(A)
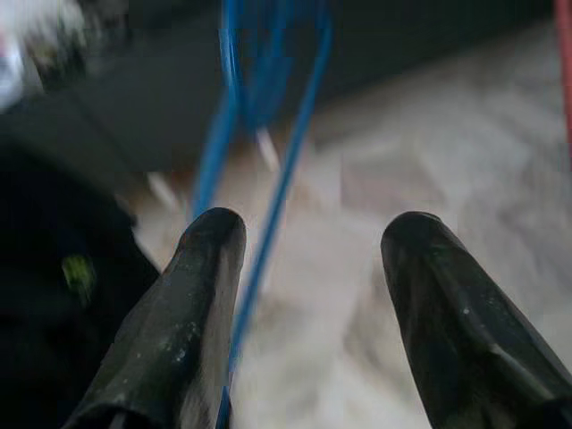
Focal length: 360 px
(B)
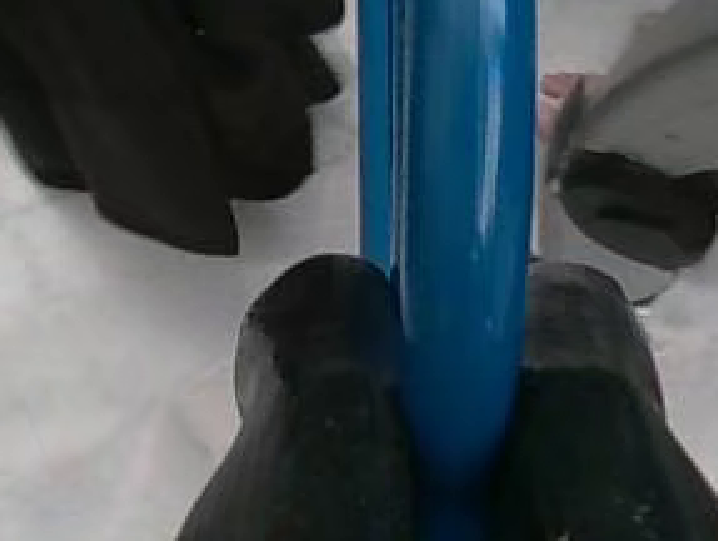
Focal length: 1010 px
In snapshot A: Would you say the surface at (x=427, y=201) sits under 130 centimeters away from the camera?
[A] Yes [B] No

A

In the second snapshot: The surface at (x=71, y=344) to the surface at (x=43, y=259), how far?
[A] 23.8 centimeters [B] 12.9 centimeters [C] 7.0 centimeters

C

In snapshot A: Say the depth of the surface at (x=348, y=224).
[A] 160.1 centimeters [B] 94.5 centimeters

B

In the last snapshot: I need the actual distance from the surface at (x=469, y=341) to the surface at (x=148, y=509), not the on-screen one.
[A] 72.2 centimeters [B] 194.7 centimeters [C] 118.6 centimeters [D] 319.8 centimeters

A

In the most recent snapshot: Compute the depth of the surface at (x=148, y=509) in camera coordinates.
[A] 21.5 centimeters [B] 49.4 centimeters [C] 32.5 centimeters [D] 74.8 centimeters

D

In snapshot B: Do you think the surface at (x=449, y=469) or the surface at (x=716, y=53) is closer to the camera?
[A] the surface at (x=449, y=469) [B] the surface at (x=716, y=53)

A

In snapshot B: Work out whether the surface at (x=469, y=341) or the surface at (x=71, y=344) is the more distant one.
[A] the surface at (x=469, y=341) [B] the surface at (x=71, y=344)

B

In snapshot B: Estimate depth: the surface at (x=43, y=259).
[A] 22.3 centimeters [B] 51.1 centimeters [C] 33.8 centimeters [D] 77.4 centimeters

D

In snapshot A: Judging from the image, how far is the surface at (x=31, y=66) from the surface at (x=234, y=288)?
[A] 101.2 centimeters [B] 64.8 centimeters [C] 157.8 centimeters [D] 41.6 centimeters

A

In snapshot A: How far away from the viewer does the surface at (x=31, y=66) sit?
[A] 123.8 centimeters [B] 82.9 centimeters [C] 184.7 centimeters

B

